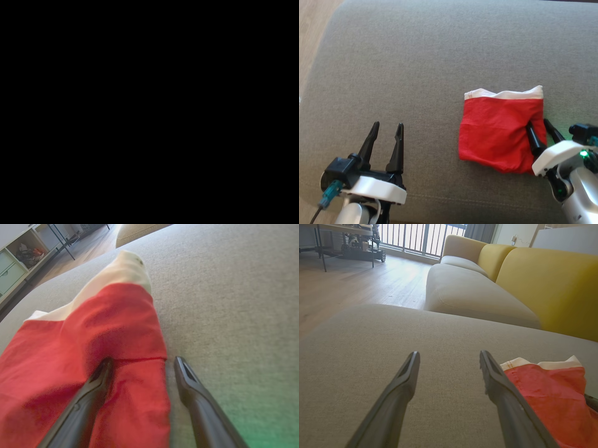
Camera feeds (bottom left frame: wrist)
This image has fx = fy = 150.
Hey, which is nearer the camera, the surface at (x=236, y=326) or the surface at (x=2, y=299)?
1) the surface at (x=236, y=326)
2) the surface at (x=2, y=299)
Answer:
1) the surface at (x=236, y=326)
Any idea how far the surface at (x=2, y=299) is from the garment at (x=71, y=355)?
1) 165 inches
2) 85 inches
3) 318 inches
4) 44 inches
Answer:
2) 85 inches
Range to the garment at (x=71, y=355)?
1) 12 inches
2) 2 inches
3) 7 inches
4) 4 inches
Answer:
4) 4 inches
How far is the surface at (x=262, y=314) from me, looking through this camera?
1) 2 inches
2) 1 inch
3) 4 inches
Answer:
3) 4 inches
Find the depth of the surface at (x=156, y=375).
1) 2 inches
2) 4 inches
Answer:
2) 4 inches
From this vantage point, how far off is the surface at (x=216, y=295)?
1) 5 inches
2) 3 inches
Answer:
1) 5 inches
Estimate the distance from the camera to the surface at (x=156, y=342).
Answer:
4 inches
